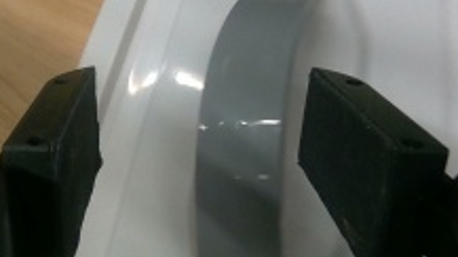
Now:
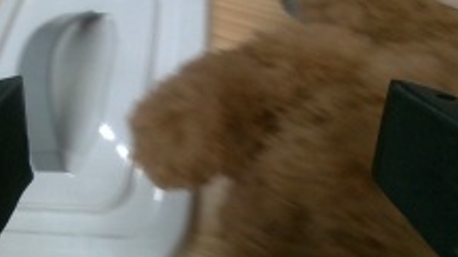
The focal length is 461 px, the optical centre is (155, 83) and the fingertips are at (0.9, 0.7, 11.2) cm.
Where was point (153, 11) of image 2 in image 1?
out of view
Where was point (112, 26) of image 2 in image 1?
[347, 7]
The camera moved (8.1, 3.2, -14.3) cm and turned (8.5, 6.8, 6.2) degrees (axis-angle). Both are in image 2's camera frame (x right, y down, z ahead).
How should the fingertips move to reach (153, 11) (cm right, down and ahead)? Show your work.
In image 1: out of view, so can't triangulate
Depth: about 32.8 cm
Right of the camera = (x - centre x) * depth / focal length = (153 - 155) * 32.8 / 461 = -0.1 cm
Down from the camera = (y - centre y) * depth / focal length = (11 - 83) * 32.8 / 461 = -5.1 cm
Offset = (right, down, depth) - fingertips = (-0.1, -5.1, 32.8) - (0.9, 0.7, 11.2) = (-1.0, -5.8, 21.6) cm
Would closing now pinch that exact spot? no
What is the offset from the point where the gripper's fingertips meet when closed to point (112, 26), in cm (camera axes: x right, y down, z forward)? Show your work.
In image 1: (347, 7)
Lens distortion: small
Corrected for the turn = (347, 7) rotated by (-8.5, -6.8, -6.2) degrees = (278, 61)
Parallax in x = 278 - 112 = 166 px
Pixels from centre = 278 - 155 = 123 px
Depth = (focal length * move right - pixels from centre * move ahead) / parallax = (461 * 8.1 - 123 * (-14.3)) / 166 = (3734.1 - (-1758.9)) / 166 = 5493 / 166 = 33.1 cm
Right of the camera = (x - centre x) * depth / focal length = (112 - 155) * 33.1 / 461 = -3.1 cm
Down from the camera = (y - centre y) * depth / focal length = (26 - 83) * 33.1 / 461 = -4.1 cm
Offset = (right, down, depth) - fingertips = (-3.1, -4.1, 33.1) - (0.9, 0.7, 11.2) = (-4.0, -4.8, 21.9) cm
Would closing now pinch that exact spot? no
